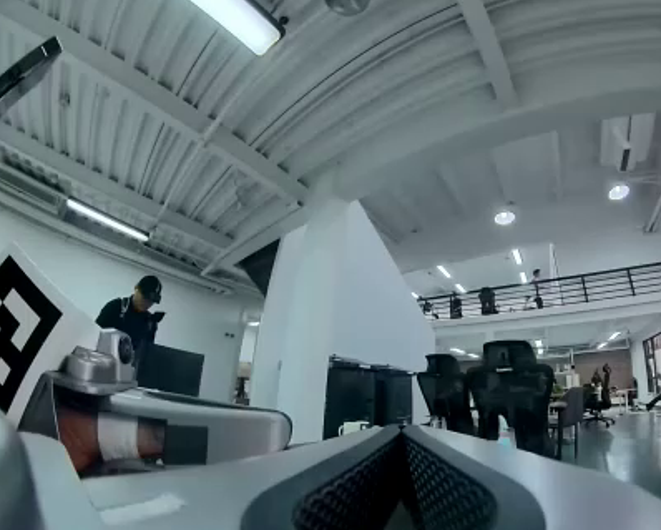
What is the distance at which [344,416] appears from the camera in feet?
6.020

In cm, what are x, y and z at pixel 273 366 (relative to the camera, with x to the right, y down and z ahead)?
(-56.5, 91.6, 227.8)

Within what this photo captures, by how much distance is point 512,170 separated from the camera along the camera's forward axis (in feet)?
14.524

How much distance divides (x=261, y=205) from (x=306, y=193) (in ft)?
2.248

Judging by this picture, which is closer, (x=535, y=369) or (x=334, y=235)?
(x=535, y=369)

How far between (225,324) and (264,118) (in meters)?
3.962

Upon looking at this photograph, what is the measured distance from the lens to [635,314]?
2.736 metres

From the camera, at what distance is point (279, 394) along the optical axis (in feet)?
5.181

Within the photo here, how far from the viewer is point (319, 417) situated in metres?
1.484

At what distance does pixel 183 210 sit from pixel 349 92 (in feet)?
8.444

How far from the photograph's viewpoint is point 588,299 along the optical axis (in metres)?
3.775

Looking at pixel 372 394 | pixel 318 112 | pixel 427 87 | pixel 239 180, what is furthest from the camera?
pixel 239 180

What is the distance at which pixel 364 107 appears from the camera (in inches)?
65.84

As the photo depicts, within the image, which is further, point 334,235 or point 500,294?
point 500,294

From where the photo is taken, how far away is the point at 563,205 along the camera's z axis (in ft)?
14.558

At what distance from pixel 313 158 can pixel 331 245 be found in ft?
2.638

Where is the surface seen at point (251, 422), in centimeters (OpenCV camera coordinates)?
(-4.8, 8.3, 12.4)

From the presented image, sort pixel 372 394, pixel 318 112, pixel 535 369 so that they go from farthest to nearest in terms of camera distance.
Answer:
pixel 372 394
pixel 318 112
pixel 535 369

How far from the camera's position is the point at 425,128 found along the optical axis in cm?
155.7

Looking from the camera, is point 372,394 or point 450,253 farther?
point 450,253

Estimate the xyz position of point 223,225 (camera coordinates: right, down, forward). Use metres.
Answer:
(-1.419, -0.537, 3.428)

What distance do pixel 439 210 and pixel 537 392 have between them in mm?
6060

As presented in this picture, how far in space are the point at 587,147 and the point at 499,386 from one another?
5326 millimetres
